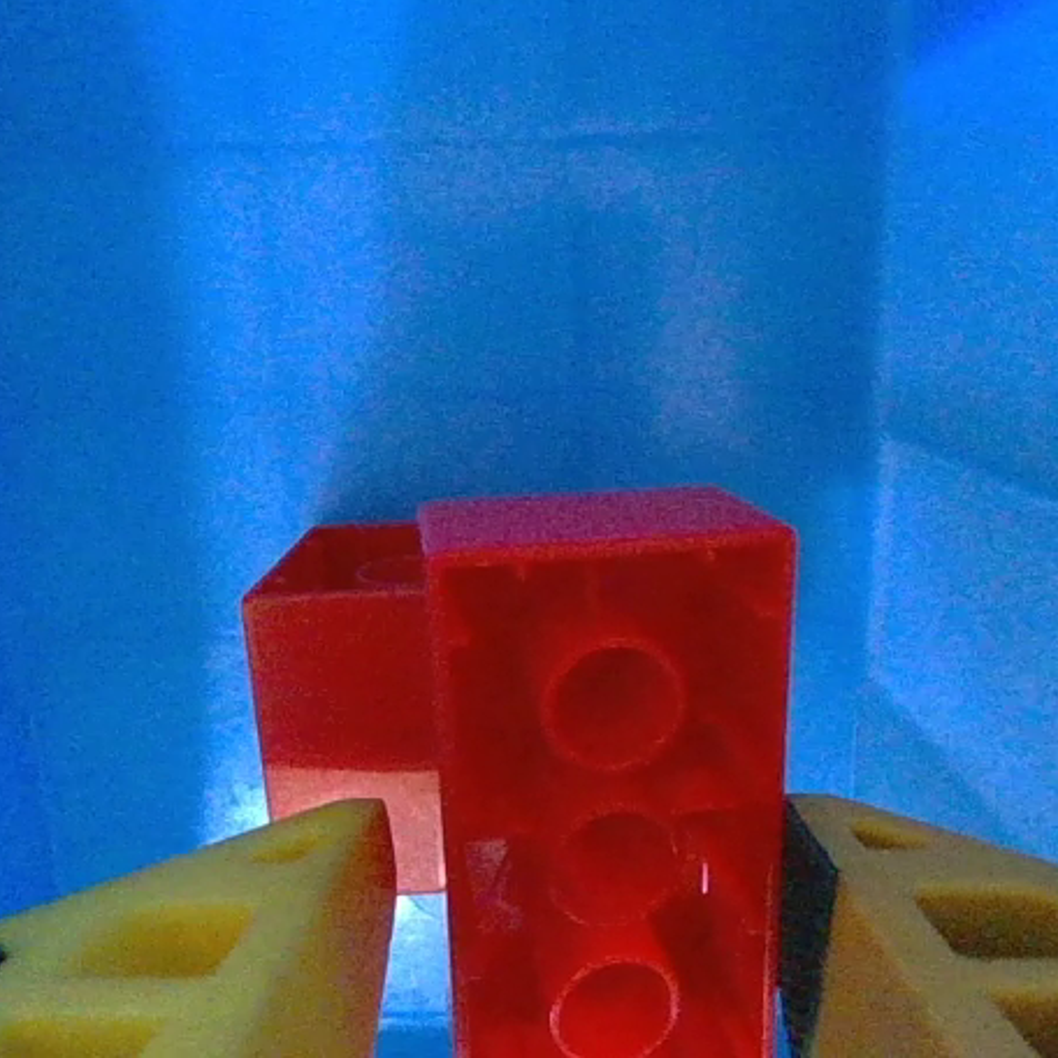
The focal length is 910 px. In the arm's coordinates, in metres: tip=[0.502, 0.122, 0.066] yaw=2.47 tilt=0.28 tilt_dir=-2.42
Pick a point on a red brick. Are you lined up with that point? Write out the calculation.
Red brick: pixel (613, 713)
Where the gripper would land: (581, 848)
Offset right in the picture ~ 0.003 m
Offset up in the picture ~ 0.019 m
Picture right, in the arm's axes = (cos(yaw), sin(yaw)) = (cos(2.47), sin(2.47)) = (-0.783, 0.622)
Picture up, in the arm's axes = (-sin(yaw), cos(yaw)) = (-0.622, -0.783)
Move = offset right * picture right + offset up * picture up = 0.003 * (-0.783, 0.622) + 0.019 * (-0.622, -0.783) = (-0.014, -0.013) m
Goal = tip + move = (0.502, 0.122) + (-0.014, -0.013) = (0.488, 0.109) m
Length of the move = sqrt((-0.014)**2 + (-0.013)**2) = 0.019 m
Lined up (within 0.02 m)? 0.019 < 0.02, so yes
